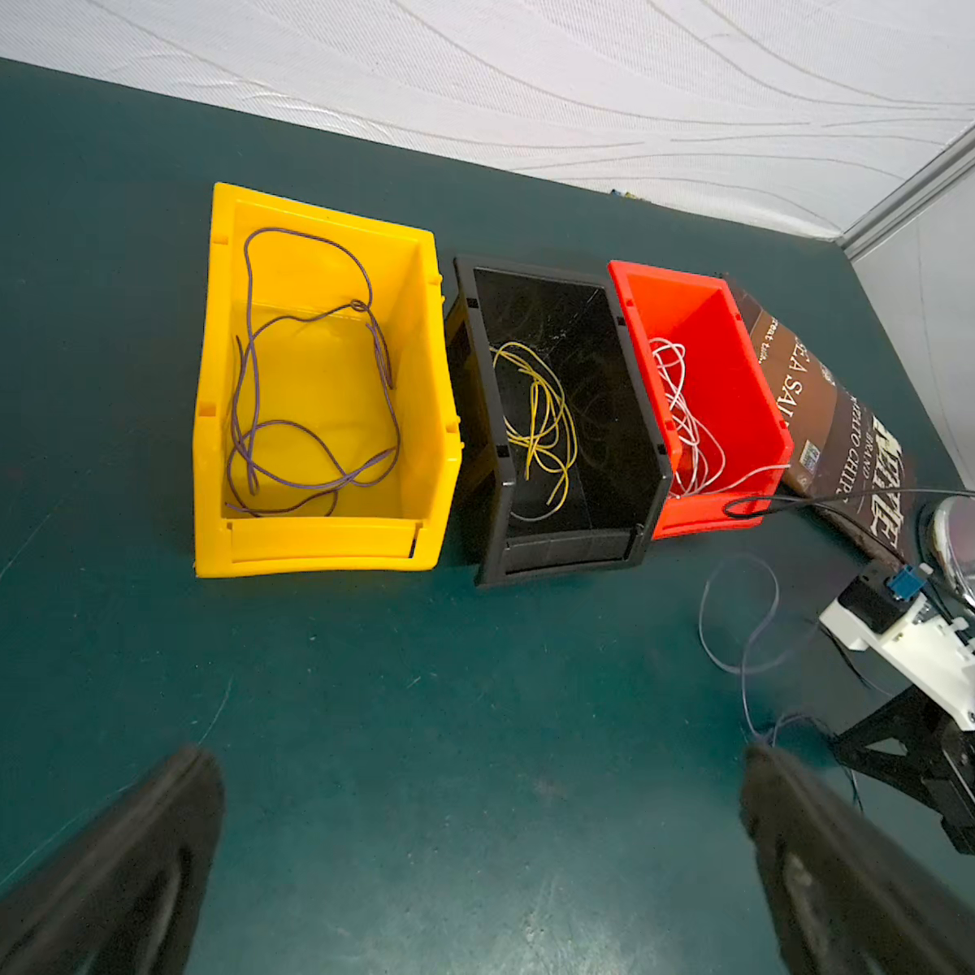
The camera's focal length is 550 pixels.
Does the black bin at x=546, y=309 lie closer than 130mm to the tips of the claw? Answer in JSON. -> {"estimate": false}
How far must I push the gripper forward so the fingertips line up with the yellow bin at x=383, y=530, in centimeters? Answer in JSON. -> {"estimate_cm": 17.6}
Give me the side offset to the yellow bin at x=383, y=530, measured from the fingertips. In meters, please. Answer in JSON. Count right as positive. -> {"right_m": -0.049}
